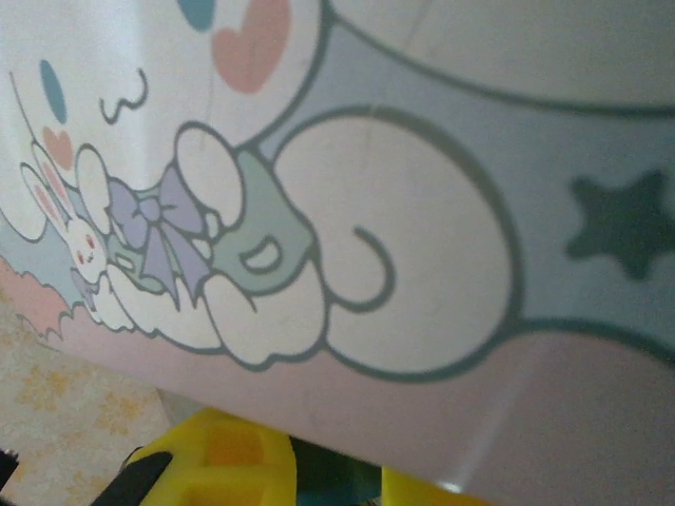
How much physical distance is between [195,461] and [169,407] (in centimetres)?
46.5

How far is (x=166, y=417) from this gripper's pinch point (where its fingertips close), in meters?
0.572

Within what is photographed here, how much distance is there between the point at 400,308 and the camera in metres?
0.041

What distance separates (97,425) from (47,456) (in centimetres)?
5.6

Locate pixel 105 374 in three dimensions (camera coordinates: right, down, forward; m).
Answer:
(-0.310, 0.165, 0.537)

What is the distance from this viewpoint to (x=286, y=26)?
0.037m

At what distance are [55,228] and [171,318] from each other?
0.093ft

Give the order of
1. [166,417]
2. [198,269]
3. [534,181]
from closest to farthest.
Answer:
1. [534,181]
2. [198,269]
3. [166,417]

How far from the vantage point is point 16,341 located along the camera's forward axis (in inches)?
19.24

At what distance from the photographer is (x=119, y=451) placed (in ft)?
1.741

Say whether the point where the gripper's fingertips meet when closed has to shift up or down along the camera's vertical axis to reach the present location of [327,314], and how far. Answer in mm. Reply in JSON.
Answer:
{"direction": "up", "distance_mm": 28}

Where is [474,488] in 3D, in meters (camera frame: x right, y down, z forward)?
(0.014, 0.026, 0.045)

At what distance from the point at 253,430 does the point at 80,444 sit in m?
0.578

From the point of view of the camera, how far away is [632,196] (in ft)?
0.100

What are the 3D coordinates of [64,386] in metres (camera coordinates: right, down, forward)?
(-0.345, 0.171, 0.509)

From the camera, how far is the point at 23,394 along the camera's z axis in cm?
48.4

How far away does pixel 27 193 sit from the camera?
7.0cm

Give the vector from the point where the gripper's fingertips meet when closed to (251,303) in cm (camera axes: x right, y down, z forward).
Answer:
(-1.2, -2.9, -4.2)

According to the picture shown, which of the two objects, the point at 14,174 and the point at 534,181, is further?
the point at 14,174

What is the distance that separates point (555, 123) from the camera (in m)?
0.031

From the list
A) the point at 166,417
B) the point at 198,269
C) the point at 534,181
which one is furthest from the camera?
the point at 166,417

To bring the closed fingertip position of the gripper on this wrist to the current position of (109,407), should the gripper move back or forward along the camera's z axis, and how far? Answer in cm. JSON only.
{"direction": "forward", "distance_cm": 44.0}

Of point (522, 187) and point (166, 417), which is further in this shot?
point (166, 417)

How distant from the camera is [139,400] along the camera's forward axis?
55.5 cm

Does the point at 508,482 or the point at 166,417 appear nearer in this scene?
the point at 508,482

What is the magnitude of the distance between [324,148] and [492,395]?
29mm
